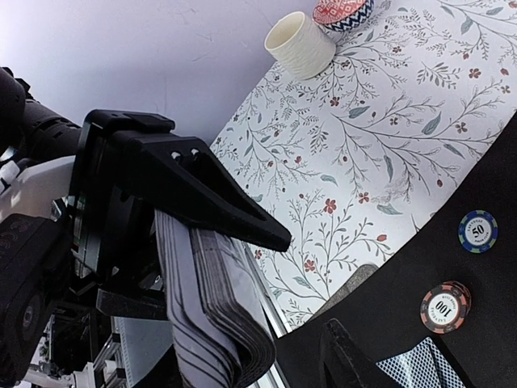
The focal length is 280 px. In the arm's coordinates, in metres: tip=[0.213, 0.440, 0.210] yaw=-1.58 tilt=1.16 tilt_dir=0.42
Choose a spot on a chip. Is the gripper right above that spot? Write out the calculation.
Chip: at (478, 225)
Spot straight below the gripper: (407, 322)
Error right in the image ≈ 0.089 m
Error up in the image ≈ 0.069 m
Image right, in the arm's axes = (cos(yaw), sin(yaw)) = (cos(-1.58), sin(-1.58)) = (-0.009, -1.000)
Image up, in the arm's axes = (-sin(yaw), cos(yaw)) = (1.000, -0.009)
Move = error right * image right + error up * image up = 0.089 * (-0.009, -1.000) + 0.069 * (1.000, -0.009) = (0.068, -0.090) m
New position = tip + move = (0.213, 0.440) + (0.068, -0.090) = (0.281, 0.350) m
Length of the move = sqrt(0.068^2 + (-0.090)^2) = 0.113 m
Lined up (within 0.02 m)? 0.113 >= 0.02, so no
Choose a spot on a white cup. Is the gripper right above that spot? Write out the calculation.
White cup: at (295, 42)
Spot straight below the gripper: (407, 322)
Error right in the image ≈ -0.027 m
Error up in the image ≈ 0.392 m
Image right, in the arm's axes = (cos(yaw), sin(yaw)) = (cos(-1.58), sin(-1.58)) = (-0.009, -1.000)
Image up, in the arm's axes = (-sin(yaw), cos(yaw)) = (1.000, -0.009)
Move = error right * image right + error up * image up = -0.027 * (-0.009, -1.000) + 0.392 * (1.000, -0.009) = (0.392, 0.023) m
New position = tip + move = (0.213, 0.440) + (0.392, 0.023) = (0.605, 0.463) m
Length of the move = sqrt(0.392^2 + 0.023^2) = 0.393 m
Lined up (within 0.02 m)? 0.393 >= 0.02, so no
